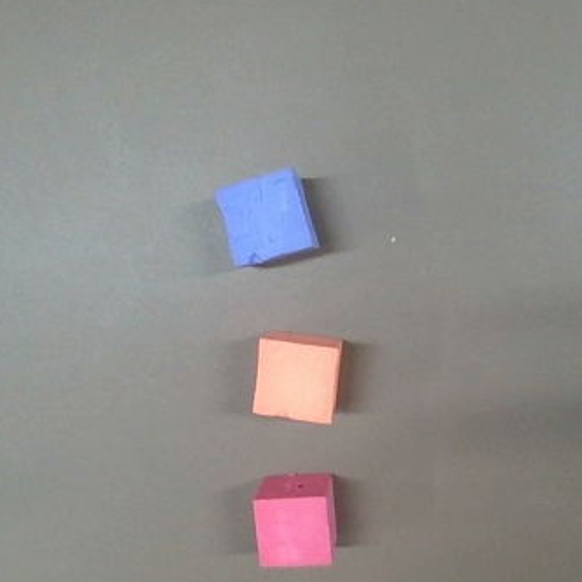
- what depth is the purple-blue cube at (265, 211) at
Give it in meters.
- 0.499 meters
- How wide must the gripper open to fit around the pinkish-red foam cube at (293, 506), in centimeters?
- 6.4 centimeters
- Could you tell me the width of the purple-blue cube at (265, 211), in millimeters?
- 62 millimeters
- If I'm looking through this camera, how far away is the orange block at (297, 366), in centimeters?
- 52.1 centimeters
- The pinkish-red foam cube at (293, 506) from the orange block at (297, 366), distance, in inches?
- 4.4 inches
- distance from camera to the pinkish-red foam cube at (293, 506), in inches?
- 21.4 inches
